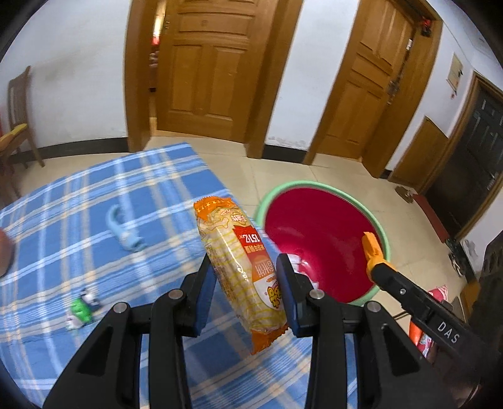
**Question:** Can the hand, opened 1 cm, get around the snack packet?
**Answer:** Nope.

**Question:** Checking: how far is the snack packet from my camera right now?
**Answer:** Close to 9.5 cm.

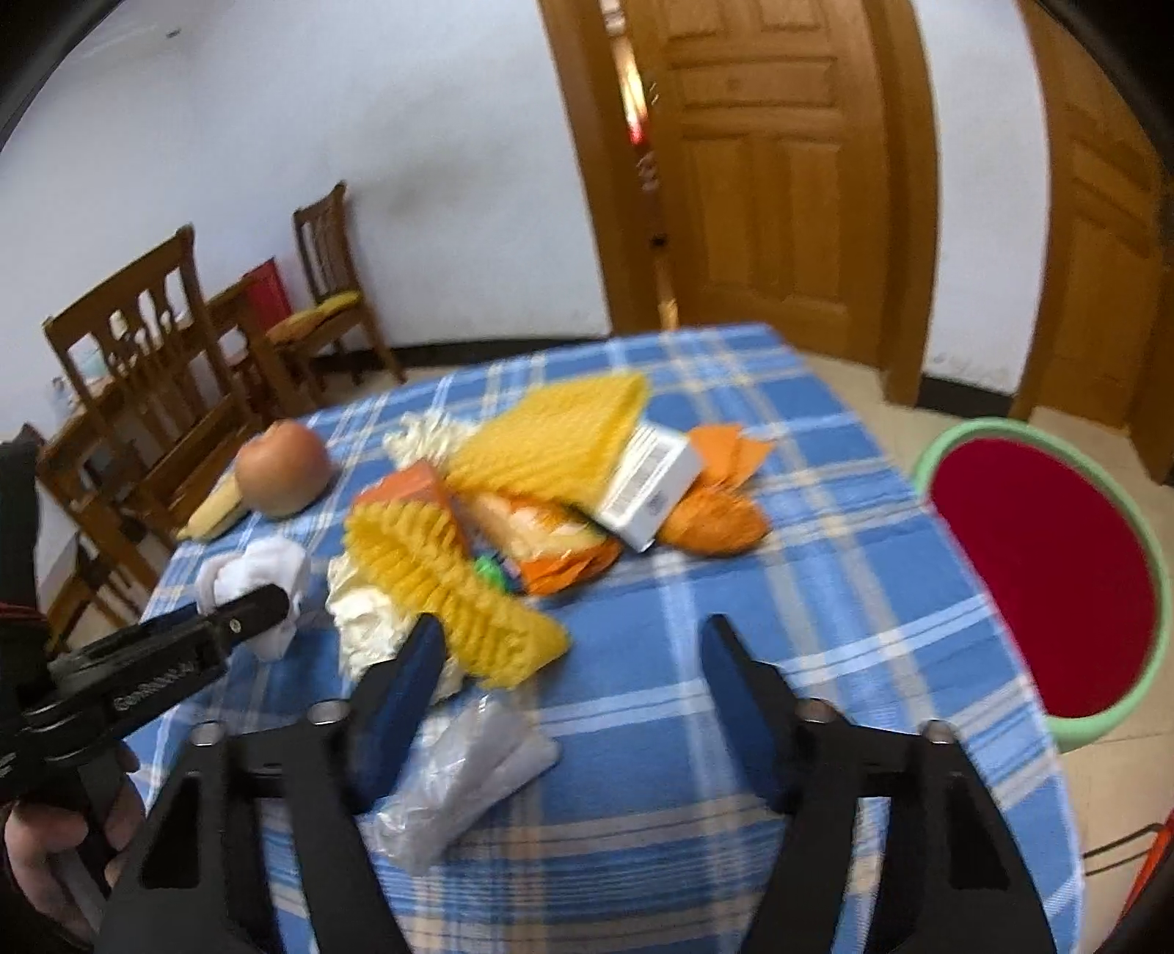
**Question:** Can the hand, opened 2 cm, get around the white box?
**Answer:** Nope.

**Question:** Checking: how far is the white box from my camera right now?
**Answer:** Close to 18.5 cm.

